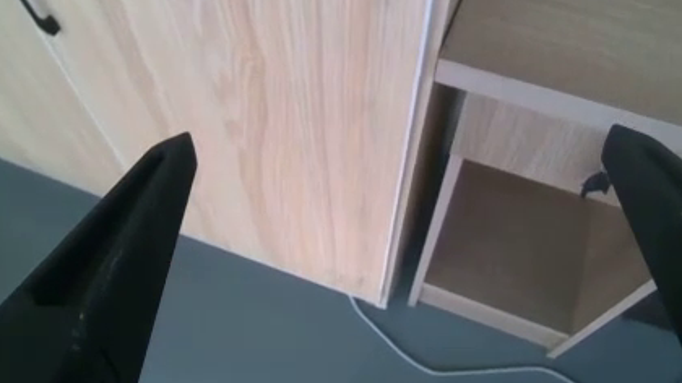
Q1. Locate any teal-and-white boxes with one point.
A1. not in the image

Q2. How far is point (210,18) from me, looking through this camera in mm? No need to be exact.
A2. about 463 mm

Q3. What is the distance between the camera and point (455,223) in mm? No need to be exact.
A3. about 967 mm

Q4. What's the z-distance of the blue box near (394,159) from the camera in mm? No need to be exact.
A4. not in this picture

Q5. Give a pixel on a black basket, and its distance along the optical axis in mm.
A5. no black basket in view

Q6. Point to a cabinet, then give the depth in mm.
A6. (299,62), 467 mm

